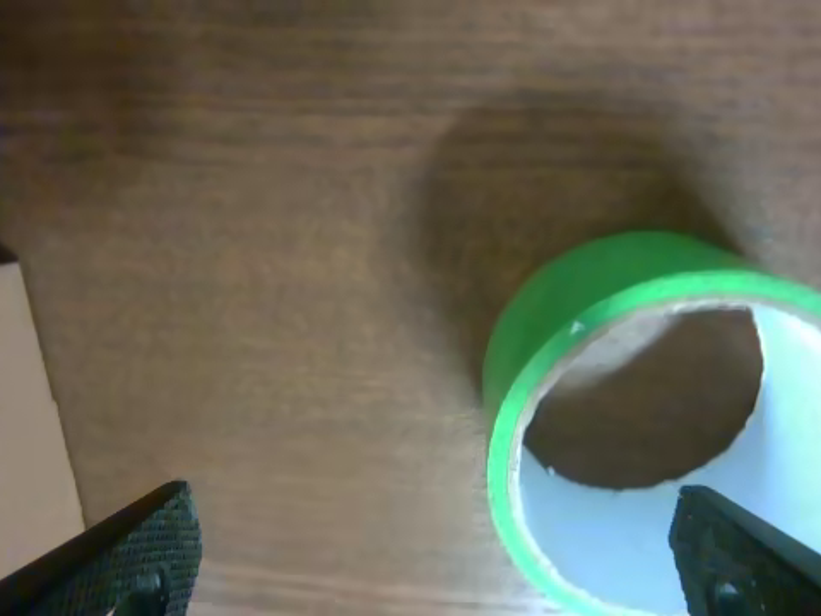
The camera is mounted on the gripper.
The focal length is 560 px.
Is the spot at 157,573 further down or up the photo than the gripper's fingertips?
Down.
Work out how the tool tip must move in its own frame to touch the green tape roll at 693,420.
Right: 7.7cm, down: 3.1cm and forward: 6.8cm.
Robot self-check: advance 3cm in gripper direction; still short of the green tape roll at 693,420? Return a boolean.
True
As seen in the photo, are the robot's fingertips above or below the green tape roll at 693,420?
Below.
